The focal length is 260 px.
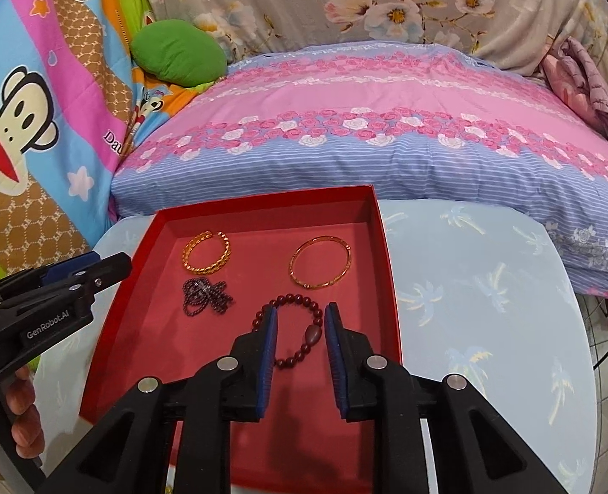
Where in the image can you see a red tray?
(373, 260)

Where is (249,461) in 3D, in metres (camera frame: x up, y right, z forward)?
(-0.153, -0.038, 0.140)

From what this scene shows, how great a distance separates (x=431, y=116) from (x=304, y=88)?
0.286m

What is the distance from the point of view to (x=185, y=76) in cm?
61.8

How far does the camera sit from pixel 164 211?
0.273 m

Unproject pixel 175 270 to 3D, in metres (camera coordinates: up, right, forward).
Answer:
(-0.027, -0.145, 0.272)

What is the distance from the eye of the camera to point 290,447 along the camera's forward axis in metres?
0.145

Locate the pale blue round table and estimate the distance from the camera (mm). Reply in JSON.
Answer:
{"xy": [490, 302], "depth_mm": 186}

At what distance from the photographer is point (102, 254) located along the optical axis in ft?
1.065

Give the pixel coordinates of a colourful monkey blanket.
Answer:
[21, 111]

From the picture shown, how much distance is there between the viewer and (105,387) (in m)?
0.162

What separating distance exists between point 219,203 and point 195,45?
2.393ft

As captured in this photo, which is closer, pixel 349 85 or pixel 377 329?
pixel 377 329

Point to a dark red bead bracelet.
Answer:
[294,328]

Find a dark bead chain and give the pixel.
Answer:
(207,296)

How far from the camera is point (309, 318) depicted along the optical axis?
0.698 feet

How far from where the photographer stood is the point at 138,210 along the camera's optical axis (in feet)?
1.352

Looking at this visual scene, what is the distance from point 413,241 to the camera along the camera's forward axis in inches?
9.61

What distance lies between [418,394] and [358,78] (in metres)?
0.639

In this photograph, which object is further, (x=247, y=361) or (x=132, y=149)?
(x=132, y=149)

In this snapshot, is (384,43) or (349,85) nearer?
(349,85)

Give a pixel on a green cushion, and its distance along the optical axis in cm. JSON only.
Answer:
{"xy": [179, 51], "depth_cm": 57.0}

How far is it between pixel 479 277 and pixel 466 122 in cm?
28.5
